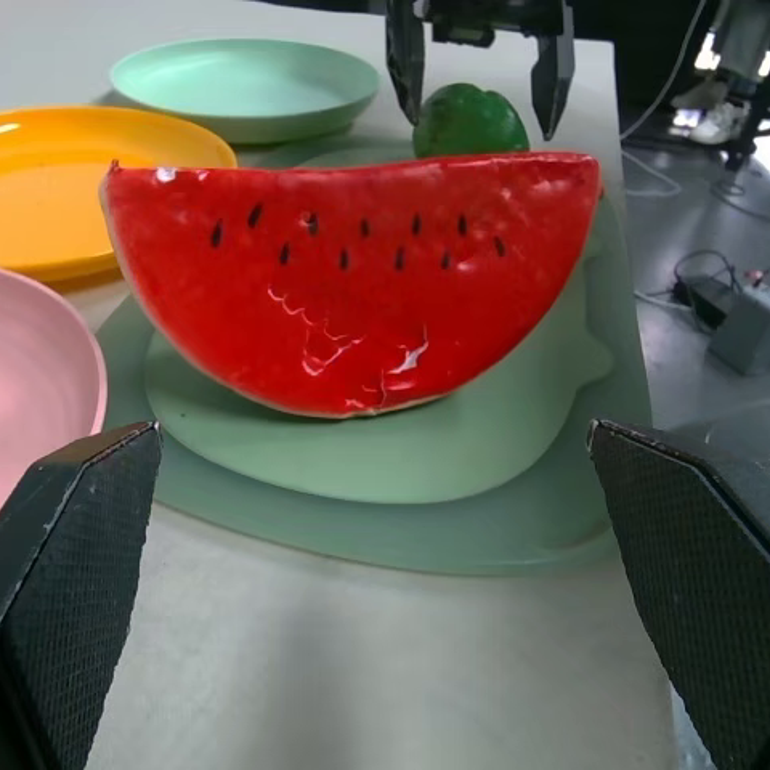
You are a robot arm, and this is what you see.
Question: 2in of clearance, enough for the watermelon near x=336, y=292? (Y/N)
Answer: N

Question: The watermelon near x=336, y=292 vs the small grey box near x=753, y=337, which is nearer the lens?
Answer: watermelon

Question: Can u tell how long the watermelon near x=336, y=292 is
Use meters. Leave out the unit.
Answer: 0.134

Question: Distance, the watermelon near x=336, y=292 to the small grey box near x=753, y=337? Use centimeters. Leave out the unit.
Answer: 149.1

